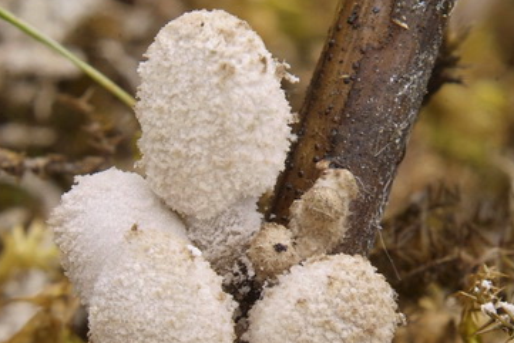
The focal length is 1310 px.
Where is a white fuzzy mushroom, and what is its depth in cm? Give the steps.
Location: (211, 114)
Endpoints: (207, 10), (214, 215)
Size in pixels = √((214 - 207)² + (215 - 10)²) = 205 px
Real size ≈ 1.0 cm
Distance from the camera = focal length × real size / size in pixels = 1310 × 1.0 / 205 = 6.4 cm
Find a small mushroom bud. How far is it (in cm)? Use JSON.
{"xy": [164, 329], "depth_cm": 6.2}
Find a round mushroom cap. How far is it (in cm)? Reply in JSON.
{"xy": [322, 332], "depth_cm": 6.3}
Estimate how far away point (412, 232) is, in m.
0.08
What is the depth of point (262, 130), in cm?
6.5
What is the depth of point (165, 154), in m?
0.07
